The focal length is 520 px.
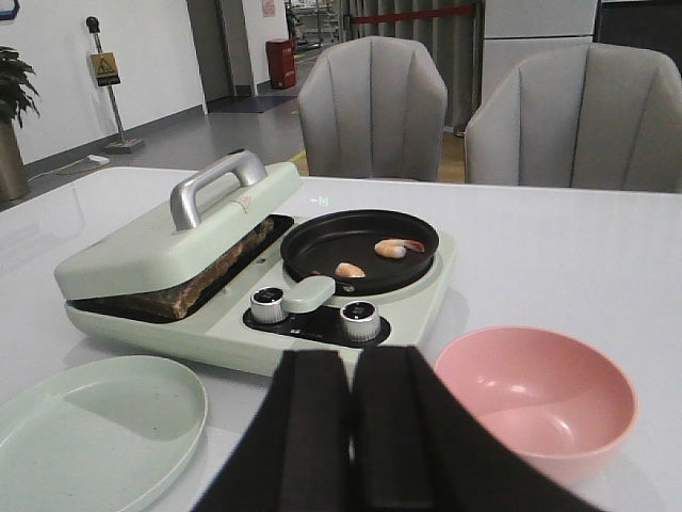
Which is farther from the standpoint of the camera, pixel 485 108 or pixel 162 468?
pixel 485 108

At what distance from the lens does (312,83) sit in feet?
5.659

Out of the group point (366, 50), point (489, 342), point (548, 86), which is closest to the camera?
point (489, 342)

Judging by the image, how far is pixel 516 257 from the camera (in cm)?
65.0

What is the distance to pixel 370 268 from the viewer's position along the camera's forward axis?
1.746 ft

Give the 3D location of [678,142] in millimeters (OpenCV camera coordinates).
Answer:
(677, -201, 1053)

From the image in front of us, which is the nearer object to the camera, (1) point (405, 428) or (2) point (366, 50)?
(1) point (405, 428)

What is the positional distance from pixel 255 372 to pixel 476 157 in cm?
93.3

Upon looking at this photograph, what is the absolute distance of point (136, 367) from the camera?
1.586 feet

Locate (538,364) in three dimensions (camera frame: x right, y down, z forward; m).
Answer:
(0.159, 0.096, 0.419)

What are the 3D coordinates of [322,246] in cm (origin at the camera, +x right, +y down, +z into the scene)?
(-1.8, 0.4, 58.6)

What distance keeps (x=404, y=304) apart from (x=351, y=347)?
3.02 inches

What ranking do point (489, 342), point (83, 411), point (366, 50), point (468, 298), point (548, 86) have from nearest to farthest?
point (489, 342), point (83, 411), point (468, 298), point (548, 86), point (366, 50)

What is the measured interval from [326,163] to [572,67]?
2.739 feet

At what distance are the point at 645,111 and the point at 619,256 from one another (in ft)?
2.138

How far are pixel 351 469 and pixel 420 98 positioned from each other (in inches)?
66.77

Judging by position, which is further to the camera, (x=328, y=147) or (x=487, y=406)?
(x=328, y=147)

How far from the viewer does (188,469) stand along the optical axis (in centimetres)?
39.3

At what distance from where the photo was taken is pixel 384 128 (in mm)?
1801

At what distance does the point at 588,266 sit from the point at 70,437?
55.9cm

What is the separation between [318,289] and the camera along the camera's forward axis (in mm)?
425

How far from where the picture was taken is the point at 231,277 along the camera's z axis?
0.532m

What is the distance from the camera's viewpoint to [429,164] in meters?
1.732
